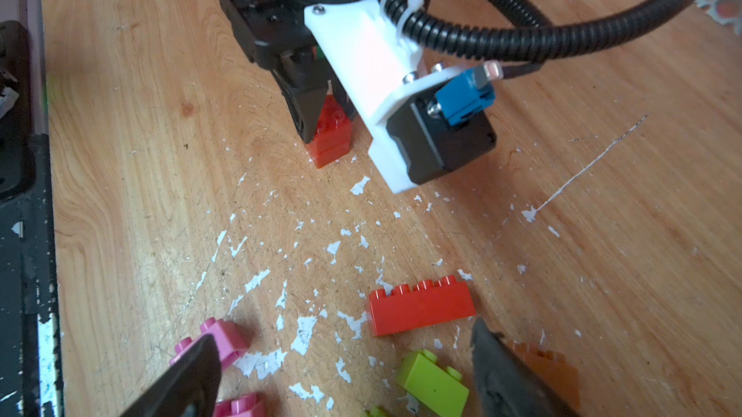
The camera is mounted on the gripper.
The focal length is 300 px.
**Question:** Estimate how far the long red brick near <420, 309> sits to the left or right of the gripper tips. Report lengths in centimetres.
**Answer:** Right by 5 centimetres.

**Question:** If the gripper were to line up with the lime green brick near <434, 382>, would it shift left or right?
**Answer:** Right.

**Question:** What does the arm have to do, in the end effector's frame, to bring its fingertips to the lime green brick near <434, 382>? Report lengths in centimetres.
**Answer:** Right by 5 centimetres, down by 8 centimetres and forward by 4 centimetres.

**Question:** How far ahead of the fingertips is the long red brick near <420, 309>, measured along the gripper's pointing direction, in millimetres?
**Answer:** About 70 millimetres.

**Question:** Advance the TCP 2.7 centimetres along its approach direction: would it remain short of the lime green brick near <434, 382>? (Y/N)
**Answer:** Y.

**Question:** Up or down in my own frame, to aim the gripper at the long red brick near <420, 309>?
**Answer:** Down.

